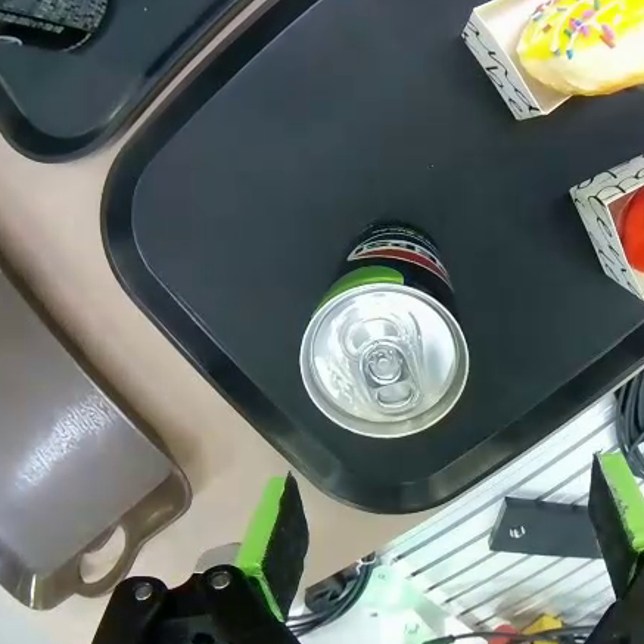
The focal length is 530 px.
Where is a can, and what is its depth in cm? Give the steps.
Location: (385, 354)
Opposite edges: (326, 297), (466, 377)
Apparent size = √((466 − 326)² + (377 − 297)²) = 161 px
Actual size ≈ 4.6 cm
Depth = focal length × actual size ÷ apparent size = 530 × 4.6 ÷ 161 = 15.1 cm
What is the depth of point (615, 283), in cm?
25.1
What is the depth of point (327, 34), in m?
0.214
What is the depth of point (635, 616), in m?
0.074
